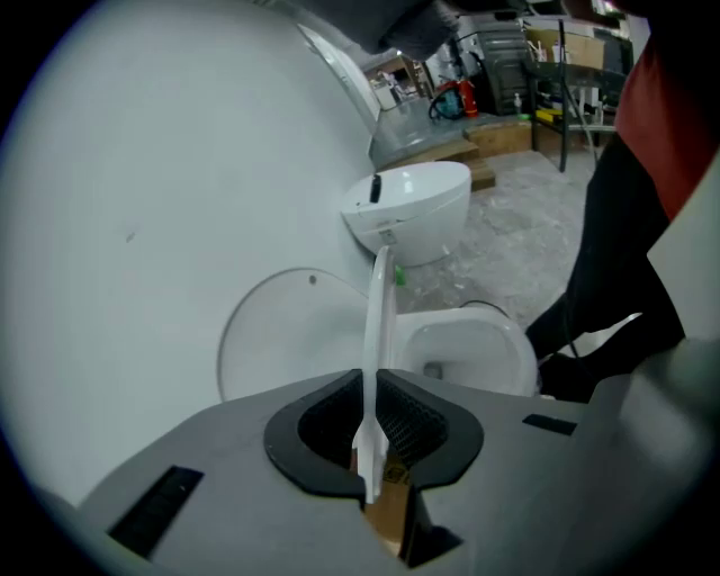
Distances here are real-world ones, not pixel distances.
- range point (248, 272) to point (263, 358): 11.6 inches
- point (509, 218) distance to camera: 30.5 inches
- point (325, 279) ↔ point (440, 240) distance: 28.0 inches
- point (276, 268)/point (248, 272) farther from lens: Point (276, 268)
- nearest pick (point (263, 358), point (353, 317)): Point (263, 358)
